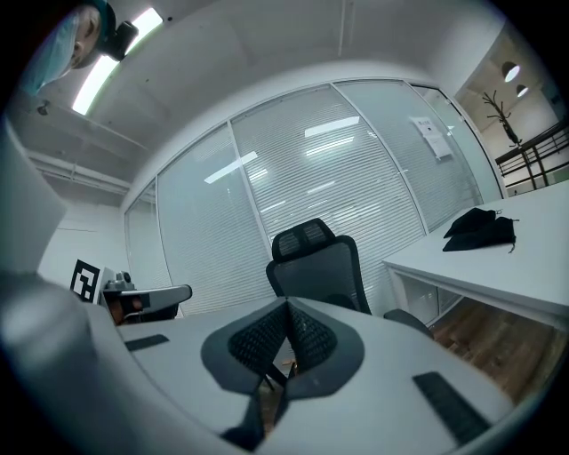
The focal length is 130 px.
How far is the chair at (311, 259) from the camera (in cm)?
68.9
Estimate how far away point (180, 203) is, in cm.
107.4
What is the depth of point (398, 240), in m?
0.734
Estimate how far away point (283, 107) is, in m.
0.969
